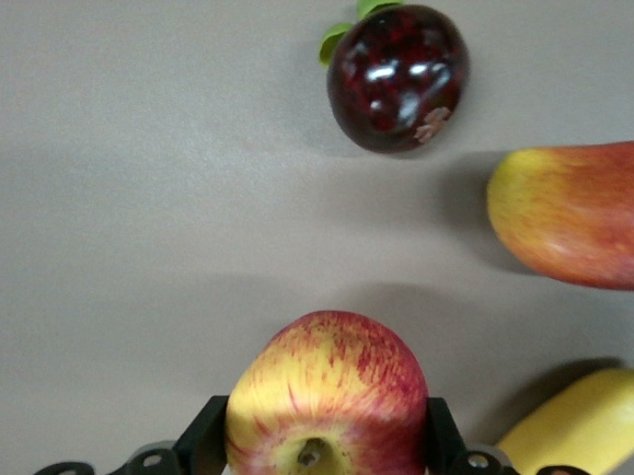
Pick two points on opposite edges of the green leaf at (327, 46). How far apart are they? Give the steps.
True size: about 1.8 cm
Endpoints: (319, 60), (342, 23)
Apparent size = sqrt((342 - 319)^2 + (60 - 23)^2) = 44 px
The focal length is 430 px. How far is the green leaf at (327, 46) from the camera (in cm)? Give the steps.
Distance from the camera = focal length * true size / apparent size = 430 * 1.8 / 44 = 17.6 cm
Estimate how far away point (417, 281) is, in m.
0.234
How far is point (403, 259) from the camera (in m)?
0.232
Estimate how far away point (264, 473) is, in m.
0.128
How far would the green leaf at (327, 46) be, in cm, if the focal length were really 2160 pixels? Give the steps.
Distance from the camera = focal length * true size / apparent size = 2160 * 1.8 / 44 = 88.4 cm
